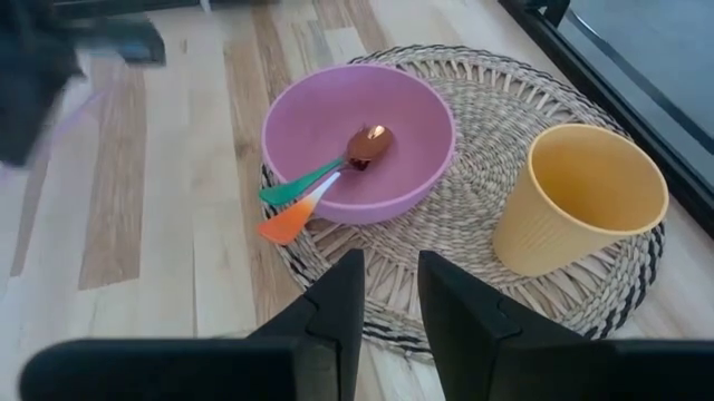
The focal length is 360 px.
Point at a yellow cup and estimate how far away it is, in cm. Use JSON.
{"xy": [588, 198], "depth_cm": 25.9}
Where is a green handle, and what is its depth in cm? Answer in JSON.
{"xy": [281, 194], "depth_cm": 24.1}
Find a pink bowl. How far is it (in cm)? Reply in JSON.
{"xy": [350, 96], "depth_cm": 33.5}
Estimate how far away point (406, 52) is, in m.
0.462
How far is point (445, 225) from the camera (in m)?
0.317
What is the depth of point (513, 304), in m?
0.070
